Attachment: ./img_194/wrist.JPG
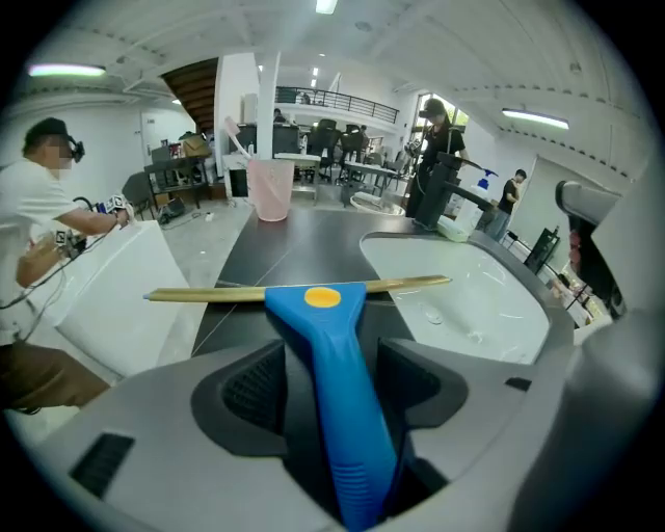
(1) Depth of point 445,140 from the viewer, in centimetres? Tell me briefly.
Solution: That's 105.2 centimetres.
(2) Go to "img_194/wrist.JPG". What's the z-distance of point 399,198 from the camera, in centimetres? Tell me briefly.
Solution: Around 348.7 centimetres.
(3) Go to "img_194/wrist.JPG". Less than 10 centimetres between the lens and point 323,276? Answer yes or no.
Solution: no
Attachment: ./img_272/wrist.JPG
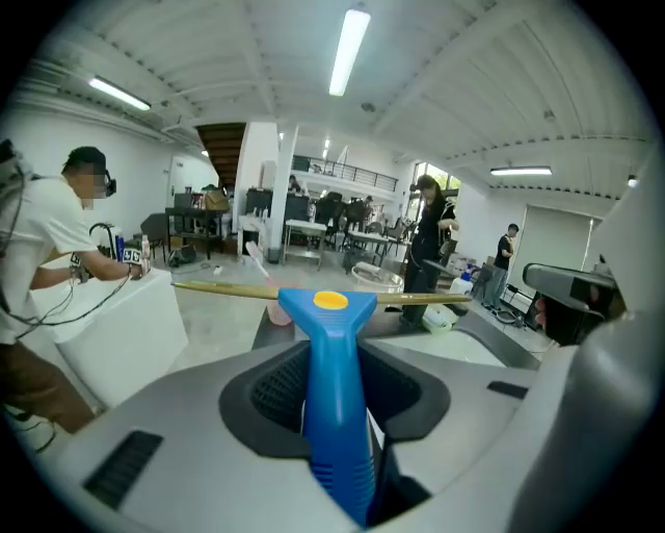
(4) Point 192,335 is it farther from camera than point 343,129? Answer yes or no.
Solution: no
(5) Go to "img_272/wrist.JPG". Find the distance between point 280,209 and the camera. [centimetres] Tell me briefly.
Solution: 302.2 centimetres from the camera.
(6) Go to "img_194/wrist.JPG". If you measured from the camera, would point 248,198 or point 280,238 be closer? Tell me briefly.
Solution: Point 280,238, I think.
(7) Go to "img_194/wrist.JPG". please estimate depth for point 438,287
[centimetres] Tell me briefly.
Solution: About 21.4 centimetres.
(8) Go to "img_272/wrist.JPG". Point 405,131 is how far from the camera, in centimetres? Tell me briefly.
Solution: The depth is 259.7 centimetres.
